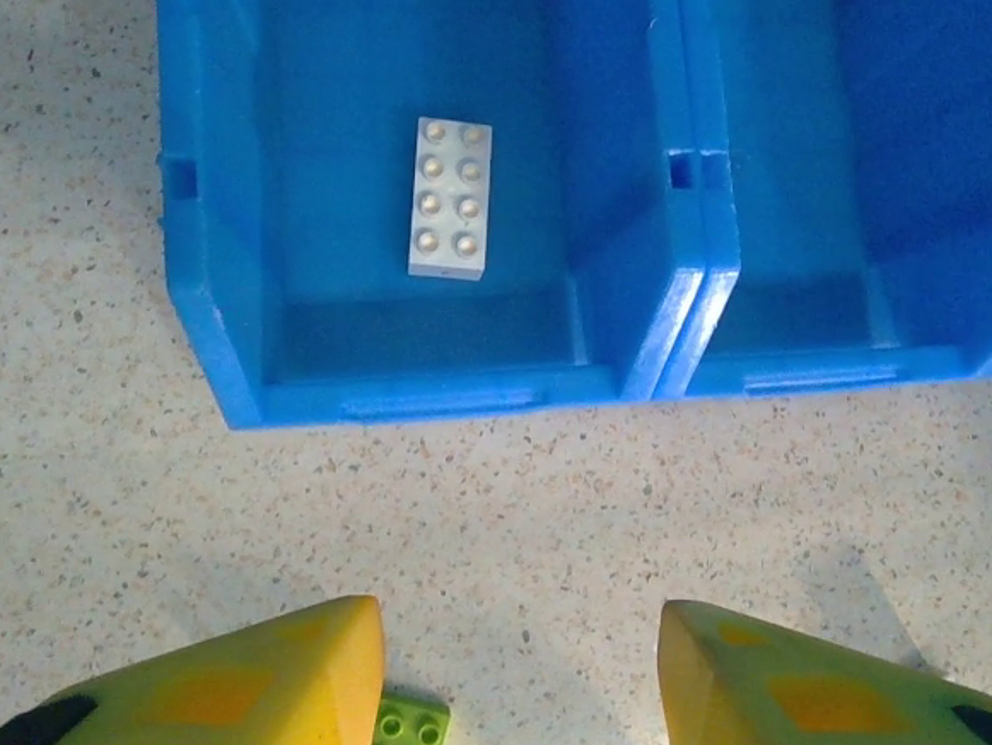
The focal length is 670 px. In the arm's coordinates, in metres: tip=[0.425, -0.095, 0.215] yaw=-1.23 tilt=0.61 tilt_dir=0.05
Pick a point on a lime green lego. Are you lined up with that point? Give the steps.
Lime green lego: at (410, 733)
Where the gripper would land, going straight down: (432, 518)
Error right in the image ≈ -0.008 m
Error up in the image ≈ -0.086 m
Image right, in the arm's axes = (cos(yaw), sin(yaw)) = (cos(-1.23), sin(-1.23)) = (0.334, -0.942)
Image up, in the arm's axes = (-sin(yaw), cos(yaw)) = (0.942, 0.334)
Move = error right · image right + error up · image up = -0.008 · (0.334, -0.942) + (-0.086) · (0.942, 0.334) = (-0.084, -0.021) m
Goal = tip + move = (0.425, -0.095) + (-0.084, -0.021) = (0.341, -0.116) m
Distance to move = √((-0.084)² + (-0.021)²) = 0.087 m
Lined up (within 0.02 m)? 0.087 ≥ 0.02, so no
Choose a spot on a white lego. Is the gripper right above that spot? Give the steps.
White lego: at (448, 246)
Where the gripper would land, going straight down: (432, 518)
Error right in the image ≈ 0.004 m
Error up in the image ≈ 0.113 m
Image right, in the arm's axes = (cos(yaw), sin(yaw)) = (cos(-1.23), sin(-1.23)) = (0.334, -0.942)
Image up, in the arm's axes = (-sin(yaw), cos(yaw)) = (0.942, 0.334)
Move = error right · image right + error up · image up = 0.004 · (0.334, -0.942) + 0.113 · (0.942, 0.334) = (0.108, 0.034) m
Goal = tip + move = (0.425, -0.095) + (0.108, 0.034) = (0.533, -0.061) m
Distance to move = √(0.108² + 0.034²) = 0.113 m
Lined up (within 0.02 m)? 0.113 ≥ 0.02, so no
